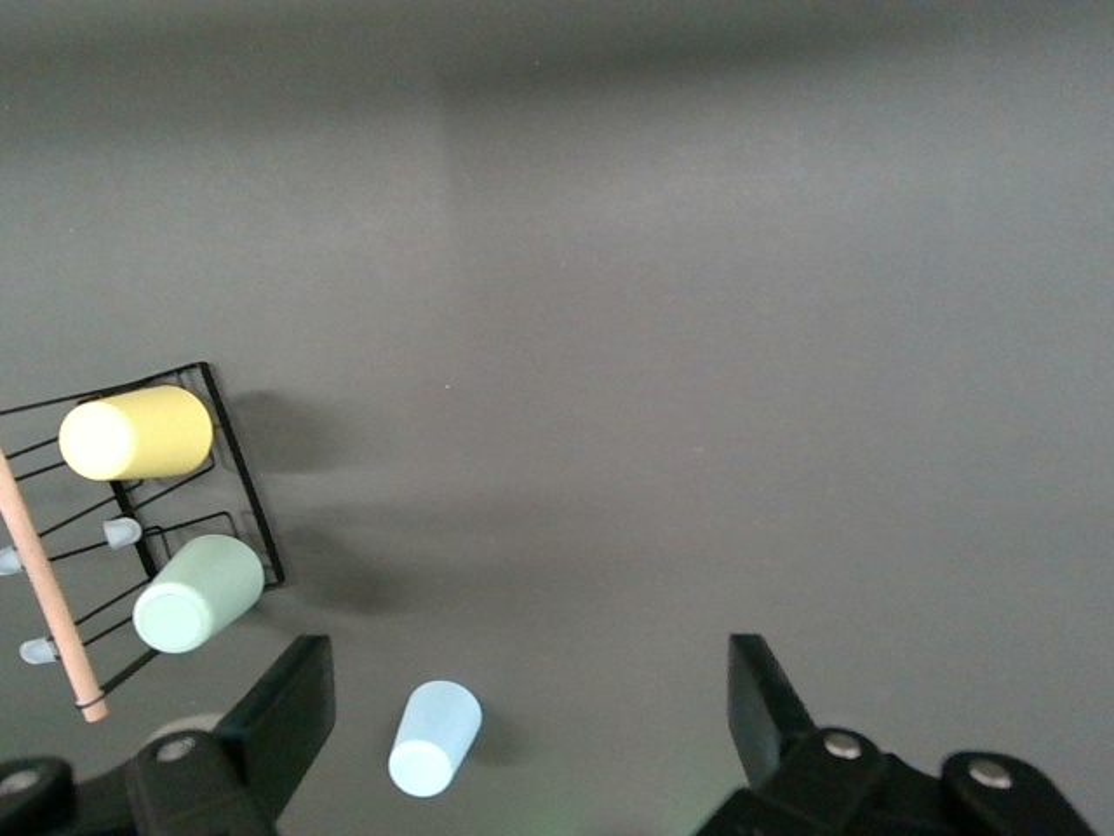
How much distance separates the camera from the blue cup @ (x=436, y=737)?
59.2 cm.

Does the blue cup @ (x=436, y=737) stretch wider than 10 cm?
No.

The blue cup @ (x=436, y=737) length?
10.9 cm.

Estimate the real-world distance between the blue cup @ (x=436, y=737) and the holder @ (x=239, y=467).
30.7 cm.

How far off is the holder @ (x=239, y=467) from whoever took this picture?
63.1 cm.

